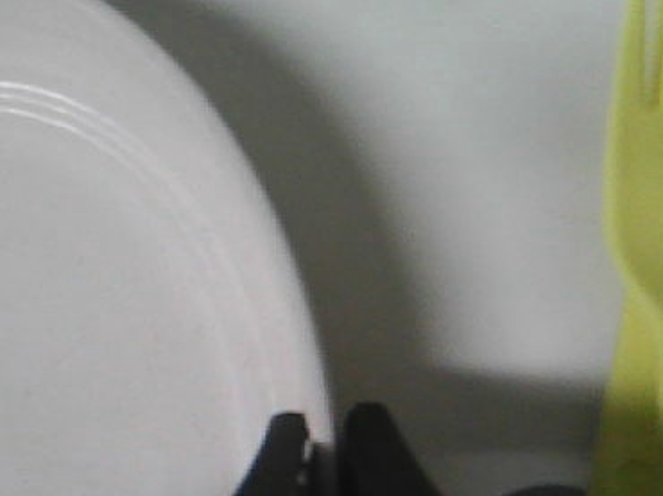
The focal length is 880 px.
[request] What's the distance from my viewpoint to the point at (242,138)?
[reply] 6.5 inches, roughly.
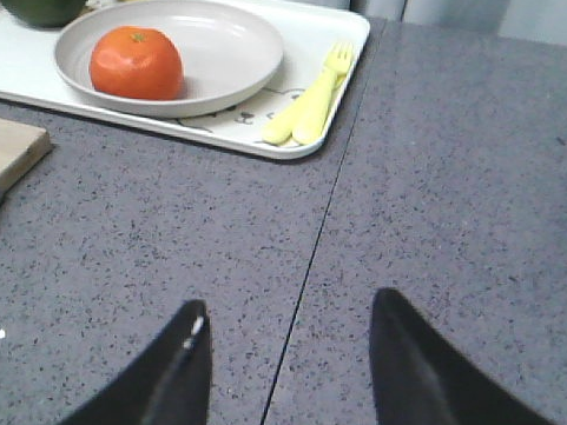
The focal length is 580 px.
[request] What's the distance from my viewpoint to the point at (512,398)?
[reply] 3.1 inches, roughly.
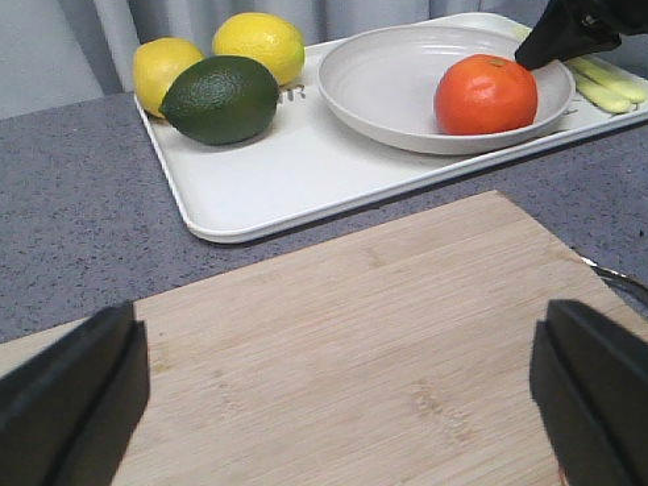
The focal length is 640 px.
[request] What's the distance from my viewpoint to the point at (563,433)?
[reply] 4.1 inches, roughly.
